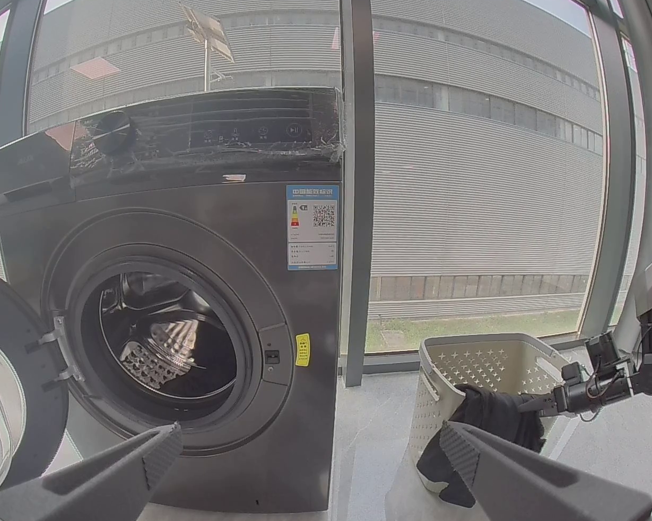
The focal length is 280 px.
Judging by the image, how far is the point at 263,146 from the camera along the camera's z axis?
1.049ft

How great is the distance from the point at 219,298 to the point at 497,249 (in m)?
1.173

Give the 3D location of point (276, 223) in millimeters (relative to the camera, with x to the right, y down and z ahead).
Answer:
(-63, -48, 350)

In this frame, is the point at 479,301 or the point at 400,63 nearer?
the point at 400,63

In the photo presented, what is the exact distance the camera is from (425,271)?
109.4cm

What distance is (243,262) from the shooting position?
360 millimetres

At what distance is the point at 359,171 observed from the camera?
2.823ft

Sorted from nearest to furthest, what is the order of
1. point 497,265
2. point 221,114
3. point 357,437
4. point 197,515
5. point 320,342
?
1. point 221,114
2. point 320,342
3. point 197,515
4. point 357,437
5. point 497,265

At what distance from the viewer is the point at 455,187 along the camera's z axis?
1.023 m

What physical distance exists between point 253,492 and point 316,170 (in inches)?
24.92

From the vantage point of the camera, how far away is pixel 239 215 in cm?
34.2

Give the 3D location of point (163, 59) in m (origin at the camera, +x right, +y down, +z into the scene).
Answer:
(-0.592, -0.780, 0.815)

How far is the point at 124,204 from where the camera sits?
319 mm

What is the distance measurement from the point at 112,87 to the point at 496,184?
5.225 ft

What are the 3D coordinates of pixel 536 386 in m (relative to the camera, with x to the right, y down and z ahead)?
(0.615, 0.343, 0.635)

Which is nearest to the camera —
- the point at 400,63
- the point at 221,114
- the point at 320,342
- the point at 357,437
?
the point at 221,114

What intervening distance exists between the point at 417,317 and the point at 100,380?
1116 millimetres

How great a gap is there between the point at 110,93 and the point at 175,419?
1193 mm

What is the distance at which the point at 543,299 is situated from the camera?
1227 millimetres

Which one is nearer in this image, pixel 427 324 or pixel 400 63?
pixel 400 63

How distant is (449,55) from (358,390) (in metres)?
1.347

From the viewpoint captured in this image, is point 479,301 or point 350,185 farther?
point 479,301

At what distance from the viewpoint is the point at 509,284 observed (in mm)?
1174
